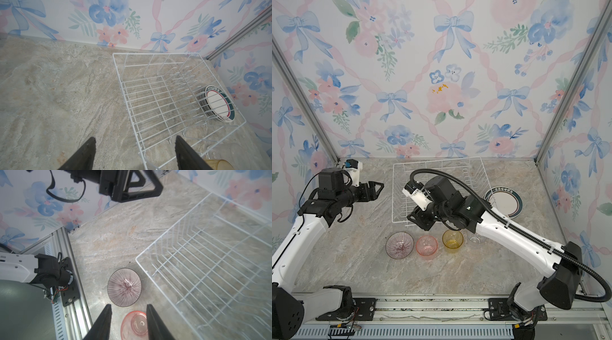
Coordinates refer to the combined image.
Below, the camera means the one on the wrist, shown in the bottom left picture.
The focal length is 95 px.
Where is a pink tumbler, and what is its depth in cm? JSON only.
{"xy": [136, 323], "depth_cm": 31.1}
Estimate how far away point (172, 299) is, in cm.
31.5
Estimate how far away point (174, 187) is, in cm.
50.8
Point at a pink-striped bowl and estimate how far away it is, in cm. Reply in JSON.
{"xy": [124, 287], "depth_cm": 35.5}
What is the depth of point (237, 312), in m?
0.27
